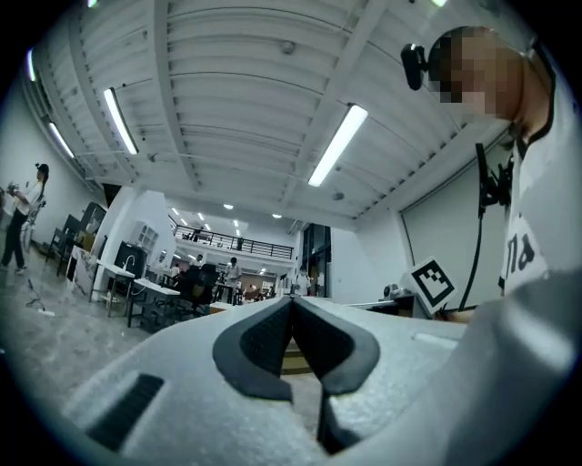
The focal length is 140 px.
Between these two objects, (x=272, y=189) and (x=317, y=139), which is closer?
(x=317, y=139)

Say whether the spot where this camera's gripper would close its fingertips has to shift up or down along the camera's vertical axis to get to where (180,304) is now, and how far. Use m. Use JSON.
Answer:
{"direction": "down", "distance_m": 1.456}

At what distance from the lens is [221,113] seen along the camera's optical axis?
1.289 meters

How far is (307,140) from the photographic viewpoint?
153.9cm

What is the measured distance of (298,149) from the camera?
5.803ft

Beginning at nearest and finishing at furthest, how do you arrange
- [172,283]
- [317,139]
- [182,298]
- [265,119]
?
[265,119]
[317,139]
[182,298]
[172,283]

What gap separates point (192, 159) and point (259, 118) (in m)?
1.464

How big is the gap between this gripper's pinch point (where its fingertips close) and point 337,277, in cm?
403.9

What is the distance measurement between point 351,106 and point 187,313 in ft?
12.338

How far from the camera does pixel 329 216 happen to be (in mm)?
3165

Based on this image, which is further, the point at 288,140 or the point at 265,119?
the point at 288,140

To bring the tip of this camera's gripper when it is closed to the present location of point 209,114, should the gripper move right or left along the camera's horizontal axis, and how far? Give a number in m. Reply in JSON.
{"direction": "left", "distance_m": 1.048}

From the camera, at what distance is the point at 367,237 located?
9.451ft

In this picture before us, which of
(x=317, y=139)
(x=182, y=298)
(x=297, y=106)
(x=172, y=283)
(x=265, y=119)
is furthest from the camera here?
(x=172, y=283)

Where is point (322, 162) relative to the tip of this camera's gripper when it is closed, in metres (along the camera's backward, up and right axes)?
(-1.445, 0.862, 0.367)

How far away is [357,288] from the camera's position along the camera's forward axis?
9.282ft

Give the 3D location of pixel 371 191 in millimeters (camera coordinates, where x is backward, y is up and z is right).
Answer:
(-2361, 710, 1528)

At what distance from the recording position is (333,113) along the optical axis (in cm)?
126.6

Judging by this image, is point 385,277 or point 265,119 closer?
point 265,119

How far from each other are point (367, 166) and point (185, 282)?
13.430 feet

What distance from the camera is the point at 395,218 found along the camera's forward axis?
2.224m

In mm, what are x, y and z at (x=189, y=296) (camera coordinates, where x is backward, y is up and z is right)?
(-2044, -1256, -1889)

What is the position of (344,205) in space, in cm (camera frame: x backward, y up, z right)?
(-283.9, 50.9, 114.0)

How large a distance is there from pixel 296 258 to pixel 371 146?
4108mm

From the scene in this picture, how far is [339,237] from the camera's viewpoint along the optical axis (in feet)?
13.216

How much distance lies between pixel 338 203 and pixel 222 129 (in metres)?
2.470

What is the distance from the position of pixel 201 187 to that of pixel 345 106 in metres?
2.909
